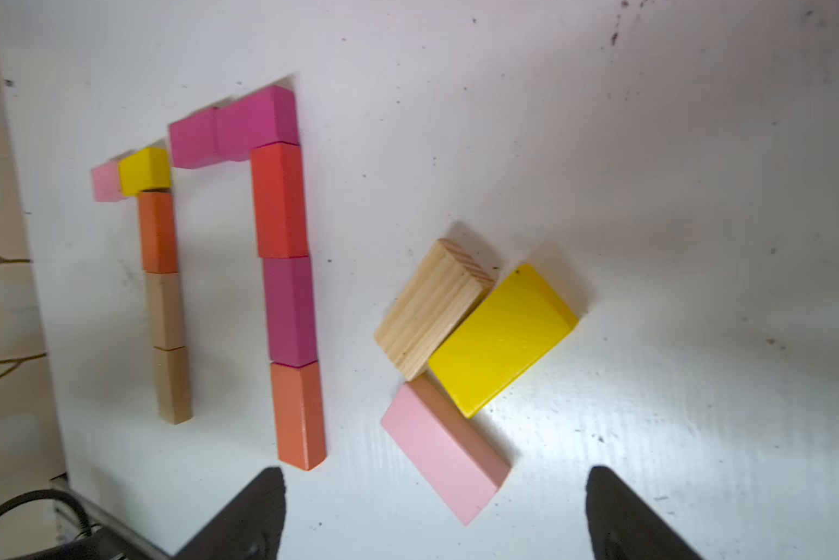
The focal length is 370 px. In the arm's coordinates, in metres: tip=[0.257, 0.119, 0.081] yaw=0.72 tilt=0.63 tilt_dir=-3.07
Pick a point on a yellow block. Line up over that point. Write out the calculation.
Yellow block: at (518, 324)
Where the gripper would land: (517, 394)
Offset right in the image: about 0.004 m
Offset up in the image: about 0.032 m
Image right, in the arm's axes = (cos(yaw), sin(yaw)) = (cos(0.72), sin(0.72)) = (0.752, 0.659)
Image up, in the arm's axes = (-sin(yaw), cos(yaw)) = (-0.659, 0.752)
Move = offset right * image right + offset up * image up = 0.004 * (0.752, 0.659) + 0.032 * (-0.659, 0.752) = (-0.018, 0.027) m
New position = tip + move = (0.257, 0.119) + (-0.018, 0.027) = (0.239, 0.146) m
Length of the move = sqrt((-0.018)^2 + 0.027^2) = 0.032 m
Lined up already (within 0.02 m)? 0.032 >= 0.02, so no
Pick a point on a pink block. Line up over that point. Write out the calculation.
Pink block: at (456, 460)
Where the gripper would land: (517, 394)
Offset right in the image: about -0.024 m
Offset up in the image: about -0.030 m
Image right, in the arm's axes = (cos(yaw), sin(yaw)) = (cos(0.72), sin(0.72)) = (0.752, 0.659)
Image up, in the arm's axes = (-sin(yaw), cos(yaw)) = (-0.659, 0.752)
Move = offset right * image right + offset up * image up = -0.024 * (0.752, 0.659) + (-0.030) * (-0.659, 0.752) = (0.002, -0.038) m
New position = tip + move = (0.257, 0.119) + (0.002, -0.038) = (0.259, 0.081) m
Length of the move = sqrt(0.002^2 + (-0.038)^2) = 0.038 m
Lined up already (within 0.02 m)? 0.038 >= 0.02, so no
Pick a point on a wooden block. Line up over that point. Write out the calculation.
Wooden block: at (449, 285)
Where the gripper would land: (517, 394)
Offset right in the image: about -0.028 m
Offset up in the image: about 0.044 m
Image right, in the arm's axes = (cos(yaw), sin(yaw)) = (cos(0.72), sin(0.72)) = (0.752, 0.659)
Image up, in the arm's axes = (-sin(yaw), cos(yaw)) = (-0.659, 0.752)
Move = offset right * image right + offset up * image up = -0.028 * (0.752, 0.659) + 0.044 * (-0.659, 0.752) = (-0.050, 0.015) m
New position = tip + move = (0.257, 0.119) + (-0.050, 0.015) = (0.207, 0.134) m
Length of the move = sqrt((-0.050)^2 + 0.015^2) = 0.052 m
Lined up already (within 0.02 m)? 0.052 >= 0.02, so no
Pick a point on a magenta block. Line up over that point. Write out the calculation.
Magenta block: at (256, 121)
Where the gripper would land: (517, 394)
Offset right in the image: about -0.151 m
Offset up in the image: about 0.126 m
Image right, in the arm's axes = (cos(yaw), sin(yaw)) = (cos(0.72), sin(0.72)) = (0.752, 0.659)
Image up, in the arm's axes = (-sin(yaw), cos(yaw)) = (-0.659, 0.752)
Move = offset right * image right + offset up * image up = -0.151 * (0.752, 0.659) + 0.126 * (-0.659, 0.752) = (-0.197, -0.005) m
New position = tip + move = (0.257, 0.119) + (-0.197, -0.005) = (0.060, 0.114) m
Length of the move = sqrt((-0.197)^2 + (-0.005)^2) = 0.197 m
Lined up already (within 0.02 m)? 0.197 >= 0.02, so no
